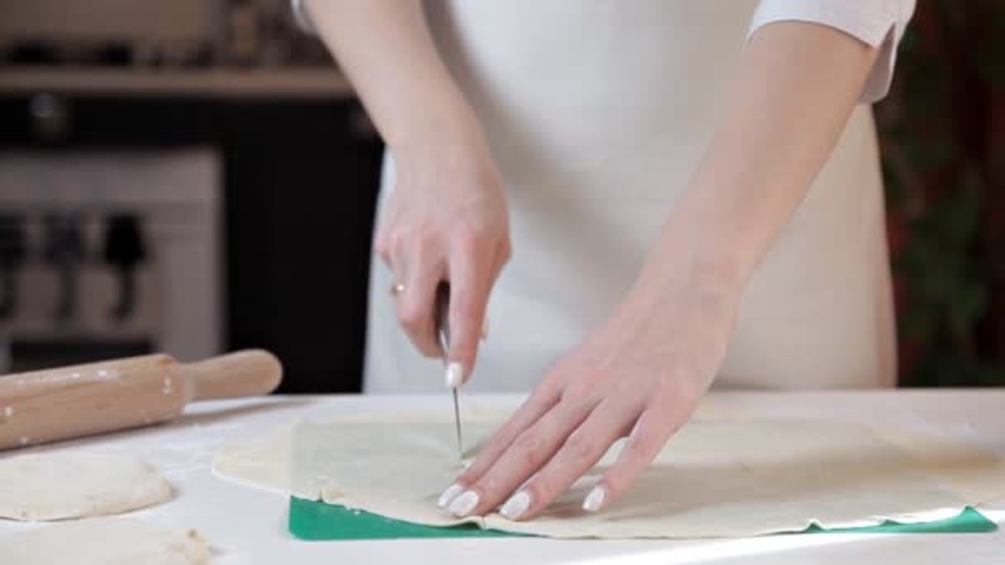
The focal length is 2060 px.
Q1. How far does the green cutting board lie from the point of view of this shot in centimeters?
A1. approx. 97.2 centimetres

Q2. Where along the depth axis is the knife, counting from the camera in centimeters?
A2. approx. 110.2 centimetres

